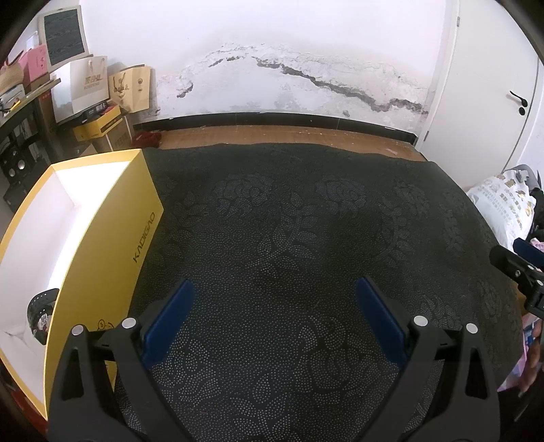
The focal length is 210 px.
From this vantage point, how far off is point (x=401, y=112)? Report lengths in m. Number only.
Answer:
1.363
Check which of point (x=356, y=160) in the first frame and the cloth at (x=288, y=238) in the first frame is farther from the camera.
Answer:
point (x=356, y=160) in the first frame
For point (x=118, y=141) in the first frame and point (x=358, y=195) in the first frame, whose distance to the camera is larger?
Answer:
point (x=118, y=141) in the first frame
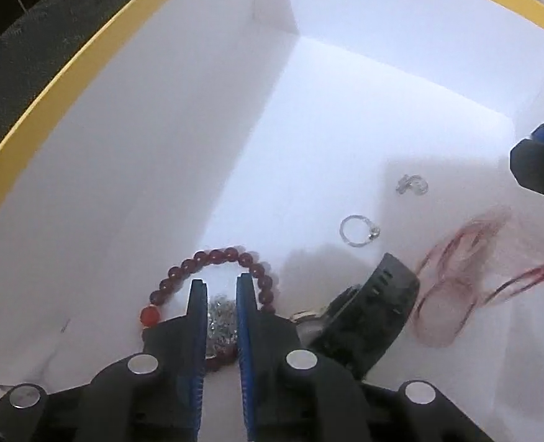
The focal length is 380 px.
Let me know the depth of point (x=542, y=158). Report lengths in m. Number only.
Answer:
0.114
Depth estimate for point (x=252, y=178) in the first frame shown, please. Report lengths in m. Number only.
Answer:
0.337
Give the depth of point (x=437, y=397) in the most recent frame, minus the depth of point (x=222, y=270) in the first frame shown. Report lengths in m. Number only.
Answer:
-0.158
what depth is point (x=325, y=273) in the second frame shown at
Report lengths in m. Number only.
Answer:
0.196
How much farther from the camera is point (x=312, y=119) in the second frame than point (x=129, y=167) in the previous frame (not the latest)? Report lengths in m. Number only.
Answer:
0.057
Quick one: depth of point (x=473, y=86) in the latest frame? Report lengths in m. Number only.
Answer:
0.256
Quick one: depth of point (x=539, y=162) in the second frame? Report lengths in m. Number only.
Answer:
0.115
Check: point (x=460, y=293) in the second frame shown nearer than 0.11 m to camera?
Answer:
No
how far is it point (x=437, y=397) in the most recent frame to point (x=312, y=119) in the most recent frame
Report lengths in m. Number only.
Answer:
0.198
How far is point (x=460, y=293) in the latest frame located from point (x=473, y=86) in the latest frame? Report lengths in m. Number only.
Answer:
0.163
